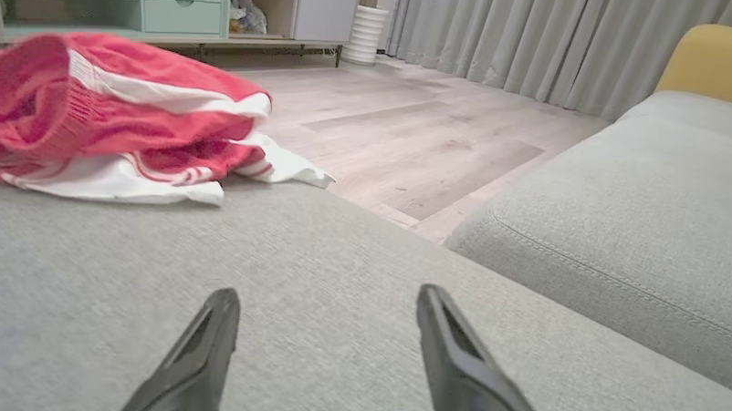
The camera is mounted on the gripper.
Estimate the true distance between the spot at (x=181, y=228) and the spot at (x=514, y=268). In centimetres, please. A rough figure will do. Number only. Answer: 34
Can you tell how far the spot at (x=181, y=228) is from the camera (centimetres)? A rough figure will do. Number only. Answer: 25
What distance separates the spot at (x=332, y=61) from the camera (centimetres)? A rough figure will do. Number only. Answer: 324
Is the spot at (x=514, y=268) nearer to the camera than the spot at (x=357, y=237), or the other way round? Answer: spot at (x=357, y=237)
